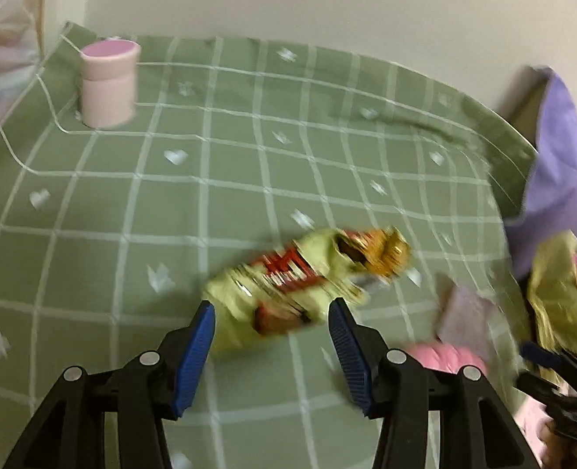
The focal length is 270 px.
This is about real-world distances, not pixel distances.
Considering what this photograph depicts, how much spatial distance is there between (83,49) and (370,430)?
33.0 centimetres

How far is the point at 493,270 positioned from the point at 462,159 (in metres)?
0.153

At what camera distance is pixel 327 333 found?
0.488 ft

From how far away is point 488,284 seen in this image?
263 mm

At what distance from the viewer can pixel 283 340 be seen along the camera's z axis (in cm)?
13.7

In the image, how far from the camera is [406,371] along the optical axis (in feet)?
0.222

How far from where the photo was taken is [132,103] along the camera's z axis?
18.2 cm

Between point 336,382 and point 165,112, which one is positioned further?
point 165,112

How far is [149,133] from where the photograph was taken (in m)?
0.185

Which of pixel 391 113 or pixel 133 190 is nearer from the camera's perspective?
pixel 133 190

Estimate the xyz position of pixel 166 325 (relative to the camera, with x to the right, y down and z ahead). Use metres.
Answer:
(-0.059, 0.045, 0.117)

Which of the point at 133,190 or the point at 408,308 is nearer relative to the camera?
the point at 133,190

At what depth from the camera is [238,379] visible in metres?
0.115

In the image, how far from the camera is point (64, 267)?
106mm

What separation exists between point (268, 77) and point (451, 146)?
246mm

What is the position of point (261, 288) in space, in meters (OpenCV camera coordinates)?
(-0.013, 0.026, 0.128)

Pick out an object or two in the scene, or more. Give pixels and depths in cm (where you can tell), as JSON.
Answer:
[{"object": "purple cloth", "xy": [558, 172]}, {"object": "green checked tablecloth", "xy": [141, 207], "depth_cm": 14.7}, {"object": "pink cylindrical jar", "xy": [109, 84], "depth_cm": 14.7}]

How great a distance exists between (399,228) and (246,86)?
20.2 centimetres
